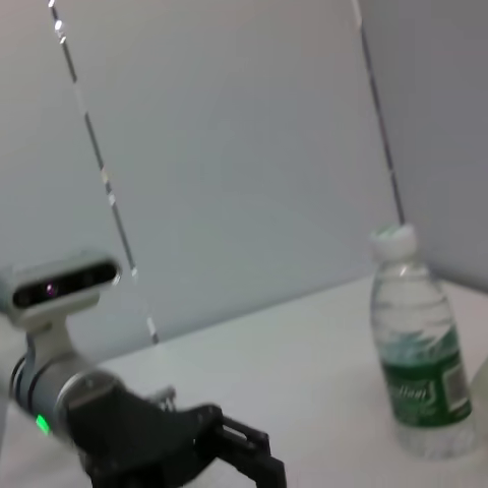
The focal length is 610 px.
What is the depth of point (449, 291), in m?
0.787
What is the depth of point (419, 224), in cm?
87.4
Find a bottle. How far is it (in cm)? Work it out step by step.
Location: (412, 357)
Edge pixels: (394, 227), (440, 458)
Size in pixels = sqrt((440 - 394)^2 + (458 - 227)^2) = 236 px
True size ≈ 17.7 cm
Distance = focal length * true size / size in pixels = 610 * 17.7 / 236 = 45.8 cm
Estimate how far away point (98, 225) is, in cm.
84.2
